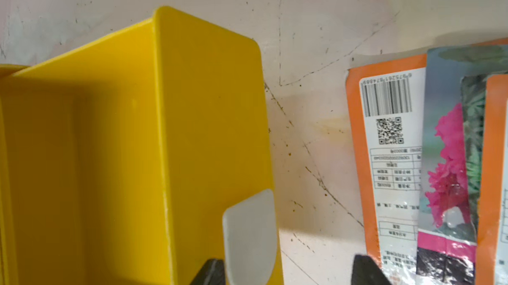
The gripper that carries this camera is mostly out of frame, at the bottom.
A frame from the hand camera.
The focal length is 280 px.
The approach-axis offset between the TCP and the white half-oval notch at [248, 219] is 0.03 m.
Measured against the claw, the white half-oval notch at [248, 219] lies left.
